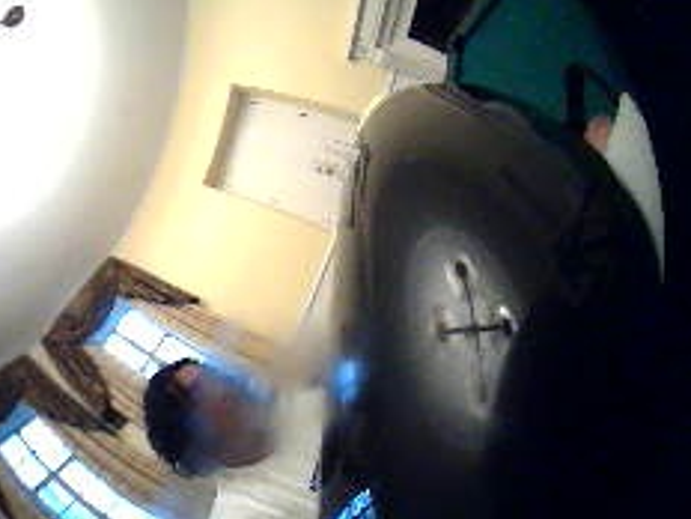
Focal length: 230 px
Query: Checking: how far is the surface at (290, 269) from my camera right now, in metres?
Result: Approximately 2.757 metres
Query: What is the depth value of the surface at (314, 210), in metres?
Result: Approximately 3.075 metres
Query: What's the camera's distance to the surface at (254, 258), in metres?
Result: Approximately 2.670 metres
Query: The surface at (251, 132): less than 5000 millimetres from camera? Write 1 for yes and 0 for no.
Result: 1
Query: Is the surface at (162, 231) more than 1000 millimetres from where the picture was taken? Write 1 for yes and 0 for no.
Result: 1
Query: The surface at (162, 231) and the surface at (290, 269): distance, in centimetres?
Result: Approximately 184.7 centimetres
